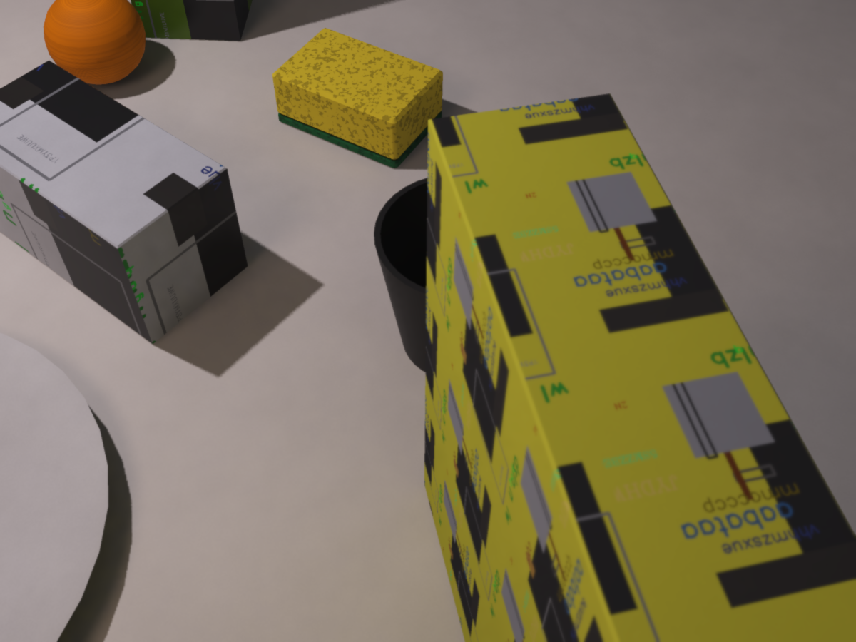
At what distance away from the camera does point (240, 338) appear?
1.606 ft

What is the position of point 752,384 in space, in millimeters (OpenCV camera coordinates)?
(73, 14, 212)

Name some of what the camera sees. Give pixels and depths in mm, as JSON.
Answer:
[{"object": "box", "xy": [114, 201], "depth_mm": 447}]

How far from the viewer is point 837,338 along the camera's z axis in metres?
0.493

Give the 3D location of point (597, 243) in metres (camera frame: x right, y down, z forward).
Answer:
(0.043, -0.020, 0.239)

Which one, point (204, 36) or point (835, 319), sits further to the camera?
point (204, 36)

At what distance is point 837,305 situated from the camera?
1.662 ft

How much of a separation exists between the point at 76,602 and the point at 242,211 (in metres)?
0.245

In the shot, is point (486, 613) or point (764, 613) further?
point (486, 613)

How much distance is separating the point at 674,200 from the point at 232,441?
11.48 inches

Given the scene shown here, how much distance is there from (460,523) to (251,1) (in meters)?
0.470

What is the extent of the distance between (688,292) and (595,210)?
3.4 cm

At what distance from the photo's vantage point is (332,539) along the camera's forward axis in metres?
0.420

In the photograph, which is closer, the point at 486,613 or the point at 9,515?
the point at 486,613

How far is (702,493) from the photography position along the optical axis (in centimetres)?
19.5

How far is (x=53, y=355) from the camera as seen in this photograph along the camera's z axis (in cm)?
48.2

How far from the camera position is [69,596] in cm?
38.5

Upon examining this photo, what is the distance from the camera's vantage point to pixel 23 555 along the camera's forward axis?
0.404 metres
